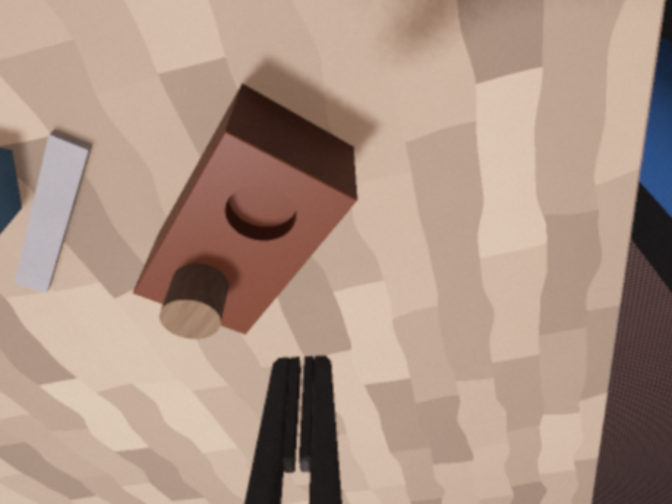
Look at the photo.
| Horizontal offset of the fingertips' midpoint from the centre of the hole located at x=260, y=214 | 26 millimeters |
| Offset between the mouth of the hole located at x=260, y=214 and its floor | 9 millimeters |
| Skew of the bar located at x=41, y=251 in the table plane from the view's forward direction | 30° |
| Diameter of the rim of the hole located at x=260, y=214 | 27 millimeters |
